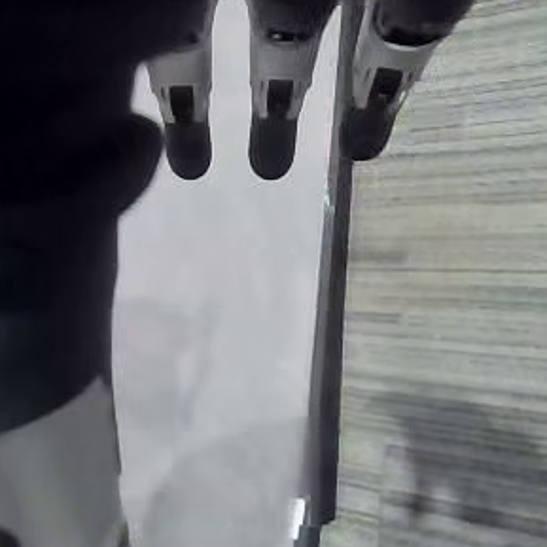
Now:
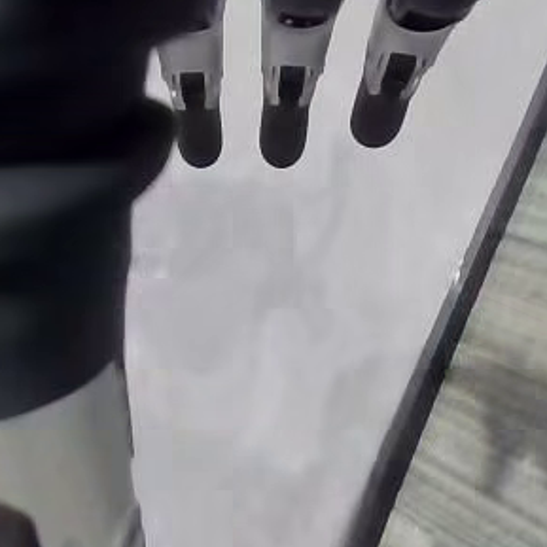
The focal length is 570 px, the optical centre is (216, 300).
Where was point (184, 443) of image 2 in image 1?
[121, 364]
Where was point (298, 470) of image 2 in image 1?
[239, 401]
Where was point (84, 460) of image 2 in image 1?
on the gripper
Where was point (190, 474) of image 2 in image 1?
[135, 400]
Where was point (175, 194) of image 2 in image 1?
hidden
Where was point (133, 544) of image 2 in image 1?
on the gripper
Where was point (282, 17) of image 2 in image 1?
on the gripper
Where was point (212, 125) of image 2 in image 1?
on the gripper
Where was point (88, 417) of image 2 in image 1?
on the gripper
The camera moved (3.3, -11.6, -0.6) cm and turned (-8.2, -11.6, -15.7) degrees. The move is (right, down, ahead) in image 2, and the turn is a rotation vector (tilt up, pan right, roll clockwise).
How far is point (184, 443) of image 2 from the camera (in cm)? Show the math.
Match in image 1: (121, 364)
Lens distortion: small
Corrected for the turn = (121, 364) rotated by (8.2, 11.6, 15.7) degrees = (234, 271)
Shift in y = 271 − 443 = -172 px
Pixels from centre = 271 − 300 = -29 px
Depth = (focal length × move down − pixels from centre × move ahead) ÷ shift = (570 × (-11.6) − (-29) × (-0.6)) ÷ (-172) = (-6612 − 17.4) ÷ (-172) = -6629.4 ÷ (-172) = 38.5 cm
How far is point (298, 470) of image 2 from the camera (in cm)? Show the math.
Match in image 1: (239, 401)
Lens distortion: small
Corrected for the turn = (239, 401) rotated by (8.2, 11.6, 15.7) degrees = (337, 339)
Shift in y = 339 − 470 = -131 px
Pixels from centre = 339 − 300 = 39 px
Depth = (focal length × move down − pixels from centre × move ahead) ÷ shift = (570 × (-11.6) − 39 × (-0.6)) ÷ (-131) = (-6612 − (-23.4)) ÷ (-131) = -6588.6 ÷ (-131) = 50.3 cm
